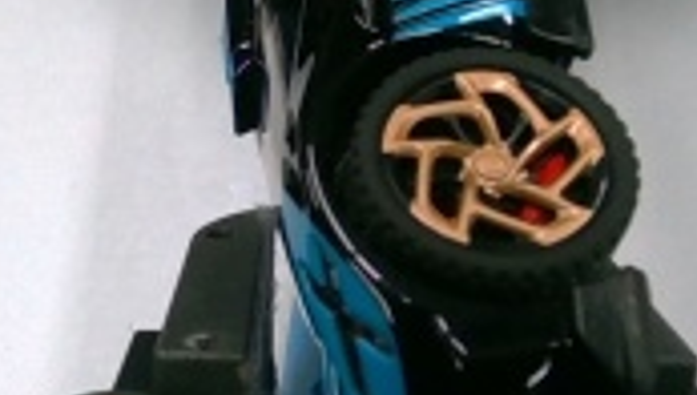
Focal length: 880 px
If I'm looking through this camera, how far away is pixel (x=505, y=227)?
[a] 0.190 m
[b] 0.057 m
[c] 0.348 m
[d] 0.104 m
b
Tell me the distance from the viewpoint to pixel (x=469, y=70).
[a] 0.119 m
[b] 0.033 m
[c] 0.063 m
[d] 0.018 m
c
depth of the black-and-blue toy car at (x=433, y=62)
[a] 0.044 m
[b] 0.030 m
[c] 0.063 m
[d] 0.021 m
c
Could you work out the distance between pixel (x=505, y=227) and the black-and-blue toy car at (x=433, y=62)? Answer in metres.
0.013 m
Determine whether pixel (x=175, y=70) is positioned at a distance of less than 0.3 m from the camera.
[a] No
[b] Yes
b
